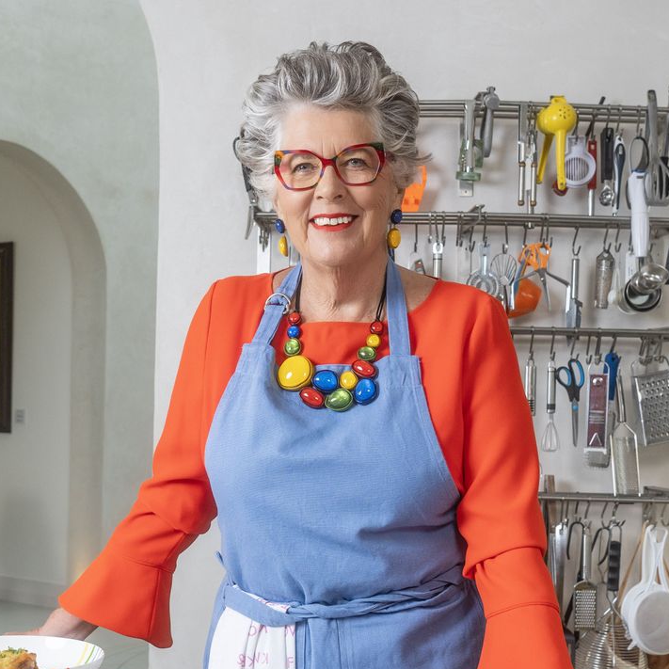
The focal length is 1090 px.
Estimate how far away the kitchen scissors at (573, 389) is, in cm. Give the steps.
Opposite edges: (573, 358), (573, 444)
True size parallel to the image plane ≈ 21.7 cm
Size in the image = 444 - 358 = 86 px
Distance from the camera = focal length × true size / size in the image = 1090 × 21.7 / 86 = 275.0 cm
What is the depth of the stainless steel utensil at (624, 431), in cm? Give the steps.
Opposite edges: (620, 375), (627, 495)
True size parallel to the image plane ≈ 29.7 cm
Size in the image = √((627 - 620)² + (495 - 375)²) = 120 px
Distance from the camera = focal length × true size / size in the image = 1090 × 29.7 / 120 = 269.8 cm
